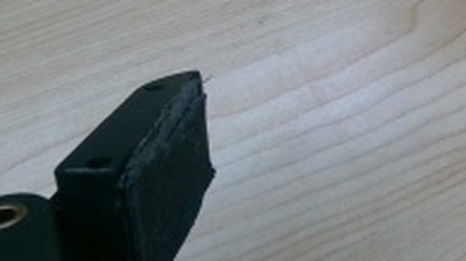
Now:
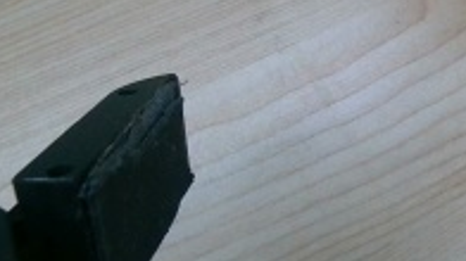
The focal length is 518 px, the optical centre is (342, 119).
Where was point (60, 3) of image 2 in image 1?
out of view
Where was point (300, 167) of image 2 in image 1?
[294, 159]
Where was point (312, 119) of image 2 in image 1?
[307, 117]
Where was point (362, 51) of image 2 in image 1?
[356, 56]
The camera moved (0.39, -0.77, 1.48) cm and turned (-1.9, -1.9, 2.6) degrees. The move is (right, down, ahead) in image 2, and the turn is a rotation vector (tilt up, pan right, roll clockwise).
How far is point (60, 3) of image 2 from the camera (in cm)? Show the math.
Match in image 1: out of view, so can't triangulate
Depth ≈ 21.0 cm
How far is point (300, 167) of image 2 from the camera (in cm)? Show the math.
Match in image 1: (294, 159)
Lens distortion: small
With the camera's turn undone = (294, 159) rotated by (1.9, 1.9, -2.6) degrees = (313, 143)
Shift in y = 143 - 167 = -24 px
Pixels from centre = 143 - 119 = 24 px
Depth = (focal length · move down - pixels from centre · move ahead) / shift = (518 · (-0.77) - 24 · 1.48) / (-24) = (-398.86 - 35.52) / (-24) = -434.38 / (-24) = 18.1 cm
